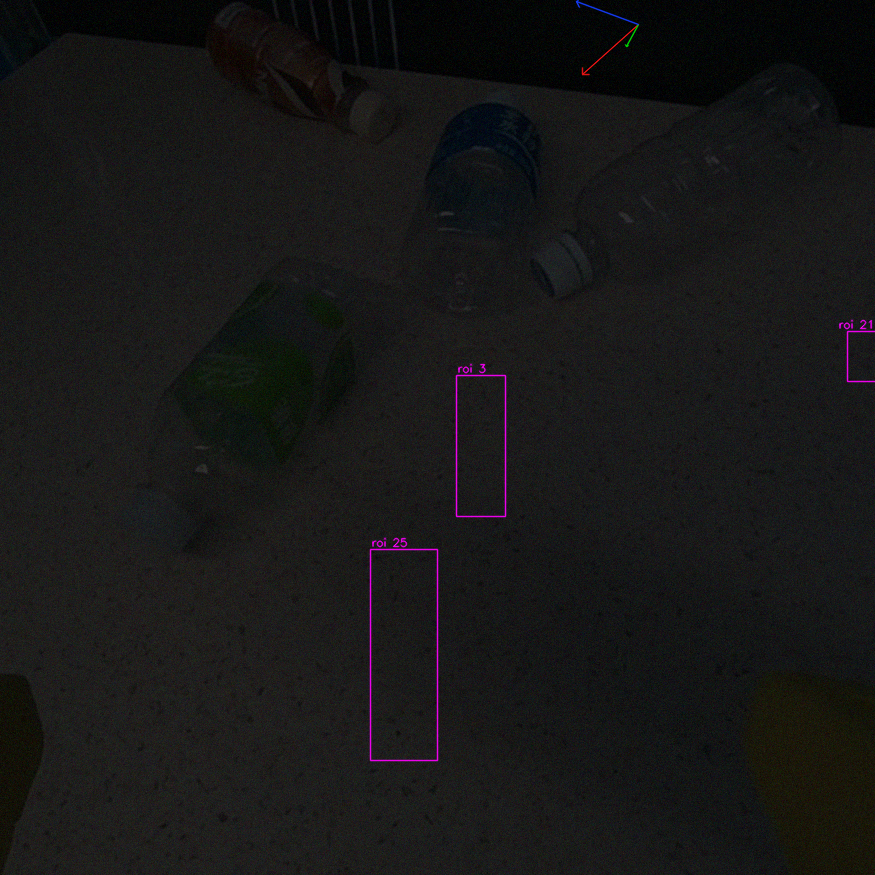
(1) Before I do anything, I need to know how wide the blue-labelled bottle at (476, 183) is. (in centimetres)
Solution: 6.5 cm
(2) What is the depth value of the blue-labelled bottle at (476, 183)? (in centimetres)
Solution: 37.8 cm
